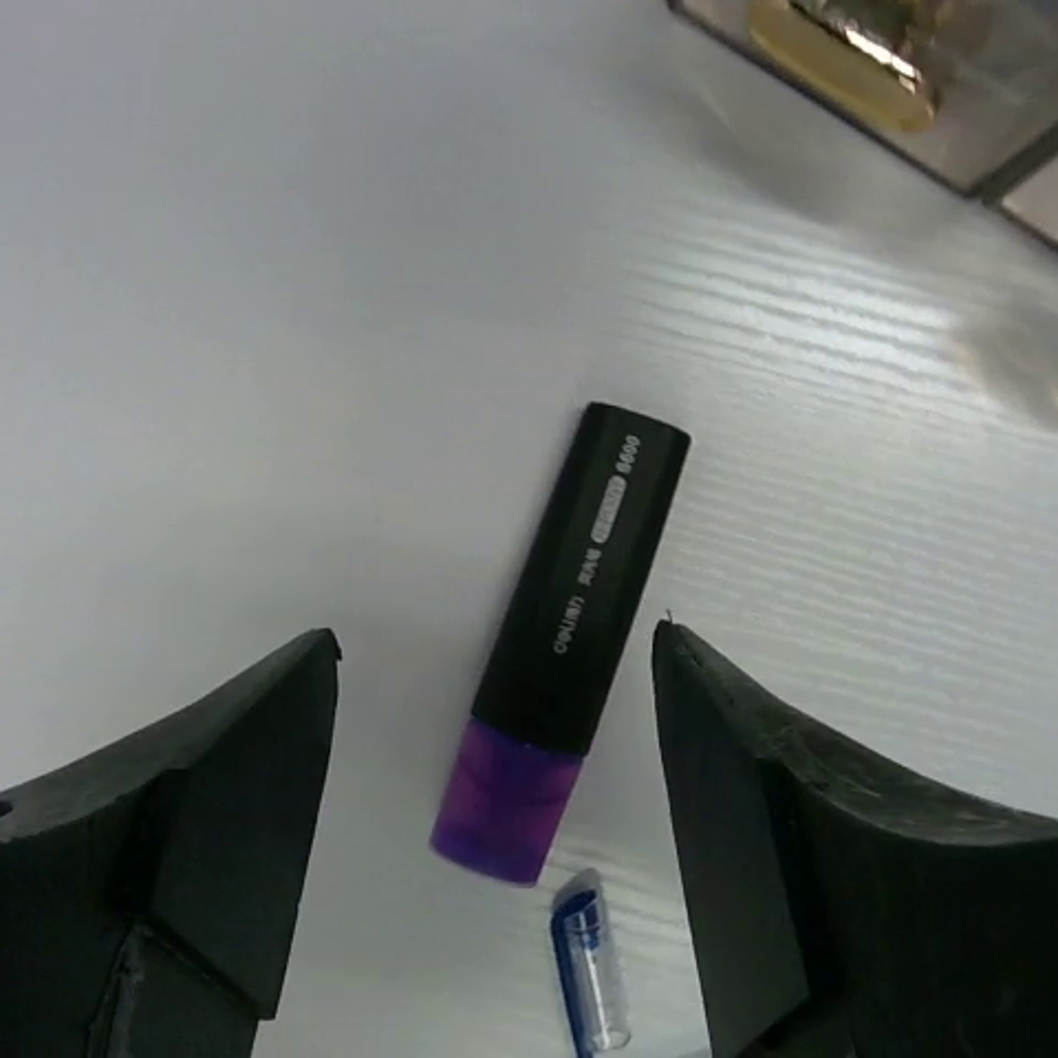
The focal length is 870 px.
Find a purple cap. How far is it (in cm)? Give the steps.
Location: (510, 803)
Edge pixels: (447, 786), (555, 824)
Size in the image = sqrt((555 - 447)**2 + (824 - 786)**2) = 114 px
Actual size ~ 2.5 cm
Depth = focal length * actual size / size in the image = 870 * 2.5 / 114 = 19.1 cm
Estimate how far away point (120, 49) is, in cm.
19.9
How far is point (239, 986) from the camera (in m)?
0.098
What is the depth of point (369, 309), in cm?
19.7
